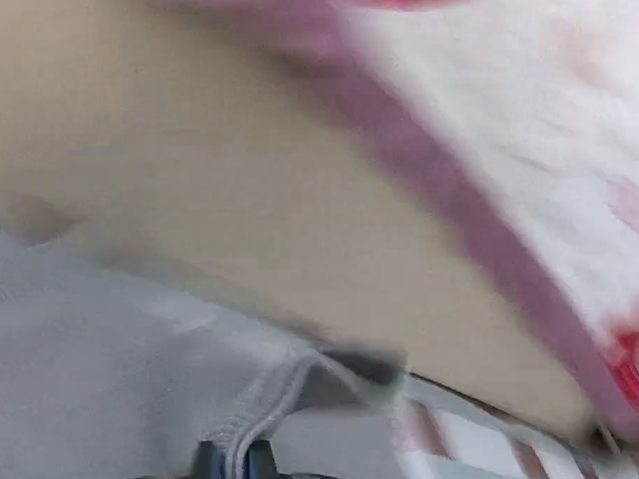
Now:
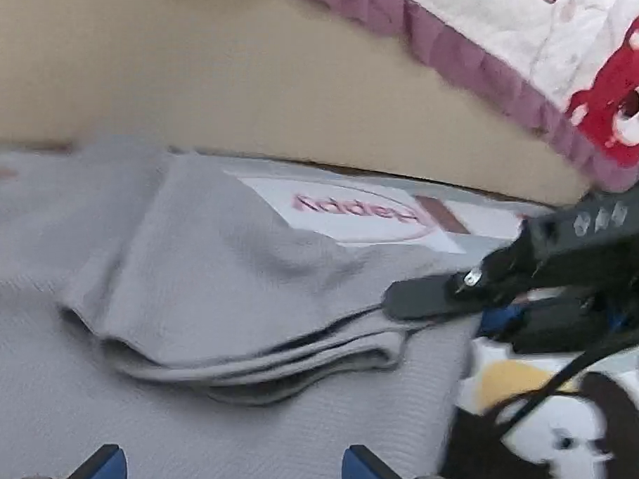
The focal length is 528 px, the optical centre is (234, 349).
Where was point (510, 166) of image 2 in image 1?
[520, 386]
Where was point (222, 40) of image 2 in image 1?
[250, 165]
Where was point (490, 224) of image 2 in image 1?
[479, 451]
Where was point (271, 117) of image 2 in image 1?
[277, 267]
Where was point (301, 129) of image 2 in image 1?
[306, 290]
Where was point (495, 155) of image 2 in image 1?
[509, 373]
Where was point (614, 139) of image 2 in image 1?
out of view
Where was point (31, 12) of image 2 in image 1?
[52, 59]
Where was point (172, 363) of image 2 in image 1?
out of view
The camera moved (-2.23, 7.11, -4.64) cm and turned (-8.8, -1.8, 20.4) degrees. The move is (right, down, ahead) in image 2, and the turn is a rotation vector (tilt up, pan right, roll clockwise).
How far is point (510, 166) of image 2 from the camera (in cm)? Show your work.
Same point in image 1: (520, 386)
Lens distortion: too large to triangulate
Estimated depth ~ 55.4 cm
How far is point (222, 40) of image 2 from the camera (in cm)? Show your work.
Same point in image 1: (250, 165)
Lens distortion: too large to triangulate
Estimated depth ~ 36.0 cm
